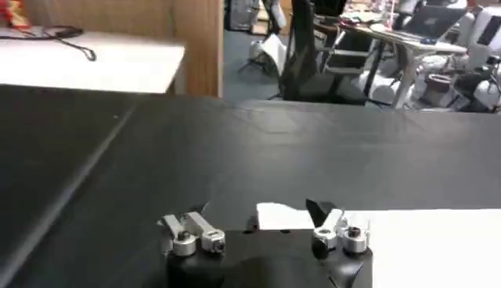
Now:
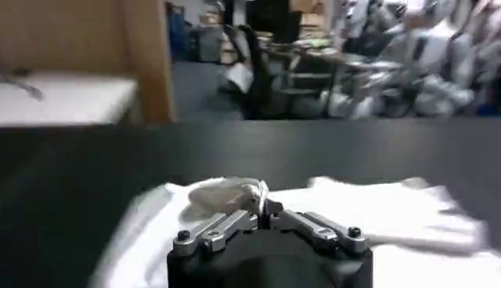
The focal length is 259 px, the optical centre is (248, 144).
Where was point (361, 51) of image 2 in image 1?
[417, 29]
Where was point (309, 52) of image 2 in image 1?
[357, 28]
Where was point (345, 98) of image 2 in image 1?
[388, 81]
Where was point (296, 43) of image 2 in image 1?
[342, 16]
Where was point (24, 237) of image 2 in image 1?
[121, 224]
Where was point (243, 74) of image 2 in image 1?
[278, 47]
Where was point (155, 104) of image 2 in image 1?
[201, 74]
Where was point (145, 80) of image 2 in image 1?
[192, 47]
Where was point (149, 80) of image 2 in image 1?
[197, 47]
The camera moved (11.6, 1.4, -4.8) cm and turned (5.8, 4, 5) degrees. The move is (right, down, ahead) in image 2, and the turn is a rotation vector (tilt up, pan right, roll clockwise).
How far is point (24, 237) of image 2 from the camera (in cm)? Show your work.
Match in image 1: (121, 224)
Lens distortion: small
Corrected for the turn = (121, 224) rotated by (-5.8, -4, -5) degrees = (101, 270)
Shift in x = 101 − 24 = 77 px
Pixels from centre = 101 − 248 = -147 px
Depth = (focal length × move right − pixels from centre × move ahead) ÷ shift = (259 × 11.6 − (-147) × (-4.8)) ÷ 77 = (3004.4 − 705.6) ÷ 77 = 2298.8 ÷ 77 = 29.9 cm
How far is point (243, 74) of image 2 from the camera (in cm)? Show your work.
Match in image 1: (278, 47)
Lens distortion: small
Corrected for the turn = (278, 47) rotated by (-5.8, -4, -5) degrees = (252, 75)
Shift in x = 252 − 243 = 9 px, too small to triangulate
Depth by eye ≈ 357.2 cm
